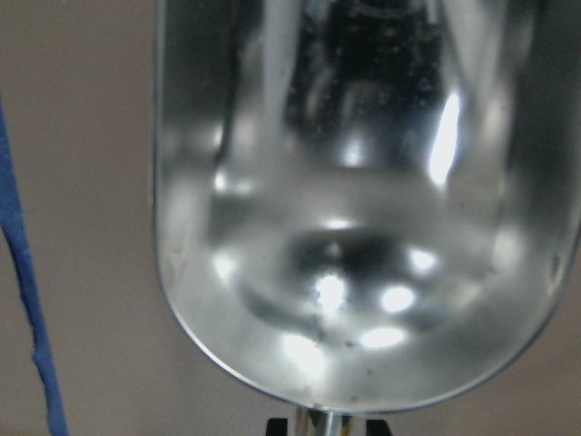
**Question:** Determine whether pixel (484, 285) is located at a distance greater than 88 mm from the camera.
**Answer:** Yep

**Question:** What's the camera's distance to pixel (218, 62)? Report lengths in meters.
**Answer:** Pixel (218, 62) sits about 0.125 m away.

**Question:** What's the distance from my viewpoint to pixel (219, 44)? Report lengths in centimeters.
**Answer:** About 12.2 cm.

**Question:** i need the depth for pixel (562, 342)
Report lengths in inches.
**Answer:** It's about 6.5 in away.

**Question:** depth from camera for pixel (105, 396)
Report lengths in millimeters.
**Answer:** Depth: 194 mm.

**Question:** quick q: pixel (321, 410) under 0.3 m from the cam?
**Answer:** Yep

